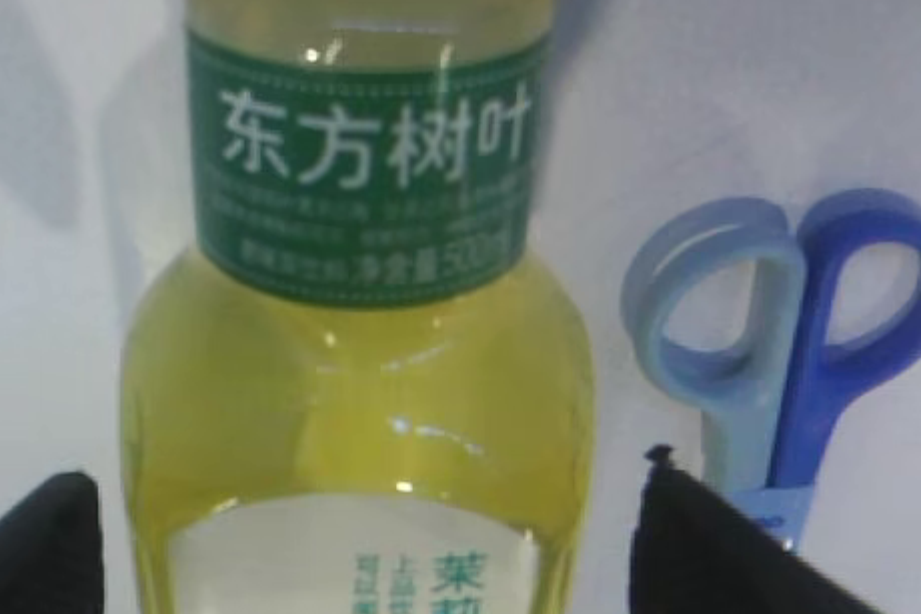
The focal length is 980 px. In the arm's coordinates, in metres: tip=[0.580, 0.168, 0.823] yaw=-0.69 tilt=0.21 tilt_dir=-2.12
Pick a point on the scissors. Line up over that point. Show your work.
Scissors: at (773, 395)
Going straight down, the gripper lands at: (368, 542)
Offset right in the image ≈ 0.072 m
Offset up in the image ≈ -0.016 m (measured parallel to the ground, though from here the point appears above the landing spot)
Image right, in the arm's axes = (cos(yaw), sin(yaw)) = (cos(-0.69), sin(-0.69)) = (0.771, -0.637)
Image up, in the arm's axes = (-sin(yaw), cos(yaw)) = (0.637, 0.771)
Move = offset right × image right + offset up × image up = 0.072 × (0.771, -0.637) + (-0.016) × (0.637, 0.771) = (0.045, -0.058) m
Goal = tip + move = (0.580, 0.168) + (0.045, -0.058) = (0.625, 0.110) m
Length of the move = √(0.045² + (-0.058)²) = 0.073 m
Lined up before moving (within 0.02 m)? 0.073 ≥ 0.02, so no
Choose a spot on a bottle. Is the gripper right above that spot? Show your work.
Bottle: at (359, 375)
Going straight down, the gripper lands at: (368, 542)
Offset right in the image ≈ -0.002 m
Offset up in the image ≈ 0.026 m
Image right, in the arm's axes = (cos(yaw), sin(yaw)) = (cos(-0.69), sin(-0.69)) = (0.771, -0.637)
Image up, in the arm's axes = (-sin(yaw), cos(yaw)) = (0.637, 0.771)
Move = offset right × image right + offset up × image up = -0.002 × (0.771, -0.637) + 0.026 × (0.637, 0.771) = (0.015, 0.021) m
Goal = tip + move = (0.580, 0.168) + (0.015, 0.021) = (0.595, 0.189) m
Length of the move = √(0.015² + 0.021²) = 0.026 m
Lined up (within 0.02 m)? 0.026 ≥ 0.02, so no
